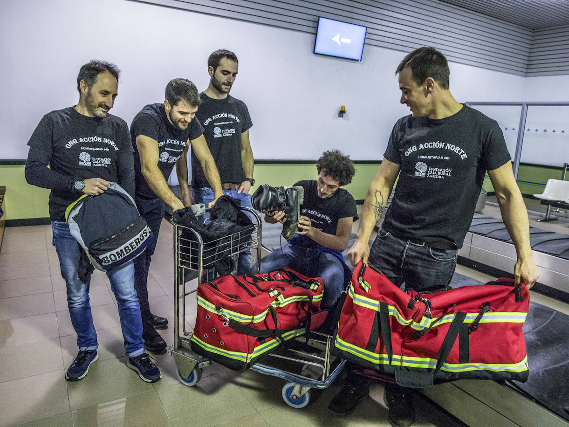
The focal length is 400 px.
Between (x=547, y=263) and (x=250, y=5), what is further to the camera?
(x=250, y=5)

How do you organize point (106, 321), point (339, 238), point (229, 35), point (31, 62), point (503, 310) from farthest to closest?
1. point (229, 35)
2. point (31, 62)
3. point (106, 321)
4. point (339, 238)
5. point (503, 310)

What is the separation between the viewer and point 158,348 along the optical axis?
2.52 metres

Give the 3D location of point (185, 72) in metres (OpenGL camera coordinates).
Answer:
(-1.40, 1.99, -5.76)

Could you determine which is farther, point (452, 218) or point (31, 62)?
point (31, 62)

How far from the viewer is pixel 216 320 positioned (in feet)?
6.09

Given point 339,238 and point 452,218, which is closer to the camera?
point 452,218

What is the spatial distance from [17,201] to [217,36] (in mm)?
3448

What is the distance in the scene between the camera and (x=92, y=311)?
309cm

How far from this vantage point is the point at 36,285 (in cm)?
345

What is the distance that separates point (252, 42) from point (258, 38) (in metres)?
0.13

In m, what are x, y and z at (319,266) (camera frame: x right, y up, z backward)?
(0.21, -0.32, -2.39)

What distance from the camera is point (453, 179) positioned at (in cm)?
175

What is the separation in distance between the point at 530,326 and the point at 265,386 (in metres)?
1.70

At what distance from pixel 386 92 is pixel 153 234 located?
20.7 feet

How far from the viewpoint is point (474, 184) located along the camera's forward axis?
177cm

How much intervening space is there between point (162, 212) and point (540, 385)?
91.3 inches

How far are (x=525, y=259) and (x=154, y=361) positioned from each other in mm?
2031

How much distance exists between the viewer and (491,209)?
7758 mm

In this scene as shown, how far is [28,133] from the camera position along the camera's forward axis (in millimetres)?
5037

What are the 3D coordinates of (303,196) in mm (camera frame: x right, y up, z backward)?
(109, 99, -2287)

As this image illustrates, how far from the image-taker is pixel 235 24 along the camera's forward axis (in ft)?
19.5

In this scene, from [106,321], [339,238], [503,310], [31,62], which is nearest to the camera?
[503,310]
